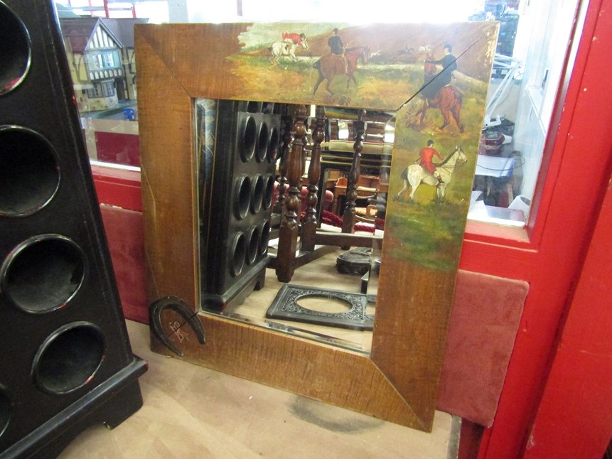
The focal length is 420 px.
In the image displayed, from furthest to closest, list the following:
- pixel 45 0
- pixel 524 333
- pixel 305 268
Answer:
pixel 305 268 > pixel 524 333 > pixel 45 0

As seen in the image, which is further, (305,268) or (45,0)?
(305,268)

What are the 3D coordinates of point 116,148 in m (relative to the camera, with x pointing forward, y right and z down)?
(0.88, -0.40, -0.17)

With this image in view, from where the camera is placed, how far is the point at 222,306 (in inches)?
29.0

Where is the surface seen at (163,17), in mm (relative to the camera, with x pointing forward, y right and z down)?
(796, -273, -405)

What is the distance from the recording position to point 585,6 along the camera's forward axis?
0.49m

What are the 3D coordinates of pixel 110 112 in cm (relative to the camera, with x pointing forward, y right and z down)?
(86, -40, -24)

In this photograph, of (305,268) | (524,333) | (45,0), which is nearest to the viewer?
(45,0)

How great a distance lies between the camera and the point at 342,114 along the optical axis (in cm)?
59

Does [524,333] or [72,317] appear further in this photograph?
[524,333]

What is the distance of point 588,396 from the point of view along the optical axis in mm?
611

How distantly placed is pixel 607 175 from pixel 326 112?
370 mm

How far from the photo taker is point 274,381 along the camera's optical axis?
0.71m

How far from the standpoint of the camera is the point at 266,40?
1.83ft

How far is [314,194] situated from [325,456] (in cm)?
42

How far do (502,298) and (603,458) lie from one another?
59cm

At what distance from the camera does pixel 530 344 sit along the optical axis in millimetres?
636

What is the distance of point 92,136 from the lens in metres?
0.89

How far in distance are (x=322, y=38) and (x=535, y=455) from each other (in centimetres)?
72

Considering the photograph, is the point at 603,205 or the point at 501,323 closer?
the point at 603,205

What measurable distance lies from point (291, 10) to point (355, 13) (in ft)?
0.38

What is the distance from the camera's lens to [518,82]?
688mm

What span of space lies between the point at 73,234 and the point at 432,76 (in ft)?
1.58
